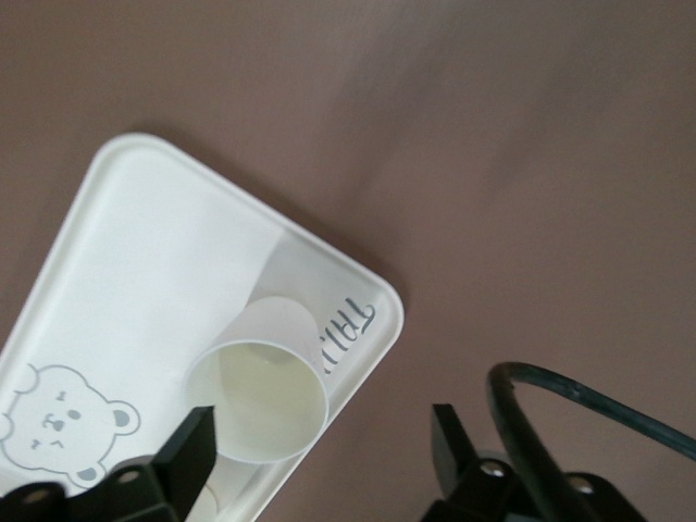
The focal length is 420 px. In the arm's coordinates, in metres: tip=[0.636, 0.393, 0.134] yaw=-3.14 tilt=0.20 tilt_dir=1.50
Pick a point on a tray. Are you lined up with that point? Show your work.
Tray: pixel (131, 261)
Spot straight below the gripper: (334, 293)
Gap right in the image: about -0.135 m
Gap up in the image: about 0.025 m
Image right, in the arm's axes = (cos(yaw), sin(yaw)) = (cos(-3.14), sin(-3.14)) = (-1.000, -0.002)
Image up, in the arm's axes = (-sin(yaw), cos(yaw)) = (0.002, -1.000)
Move = gap right * image right + gap up * image up = -0.135 * (-1.000, -0.002) + 0.025 * (0.002, -1.000) = (0.135, -0.025) m
Target = tip + move = (0.636, 0.393) + (0.135, -0.025) = (0.771, 0.368) m
Distance to move = sqrt(0.135^2 + (-0.025)^2) = 0.137 m
Lined up (within 0.02 m)? 0.137 >= 0.02, so no
